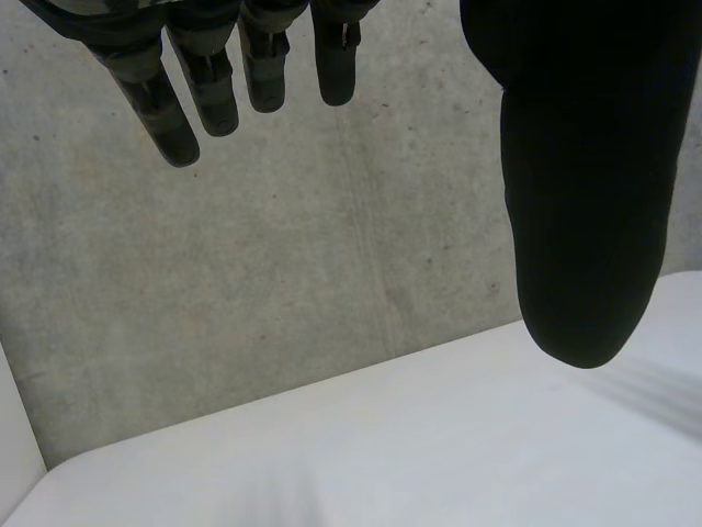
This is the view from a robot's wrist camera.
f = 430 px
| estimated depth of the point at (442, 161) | 74.5 centimeters. |
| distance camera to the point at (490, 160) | 76.4 centimeters. |
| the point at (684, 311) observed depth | 66.4 centimeters. |
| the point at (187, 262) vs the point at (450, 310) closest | The point at (187, 262). |
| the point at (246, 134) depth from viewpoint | 67.1 centimeters. |
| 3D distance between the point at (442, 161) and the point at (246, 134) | 33.1 centimeters. |
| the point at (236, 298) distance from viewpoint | 69.2 centimeters. |
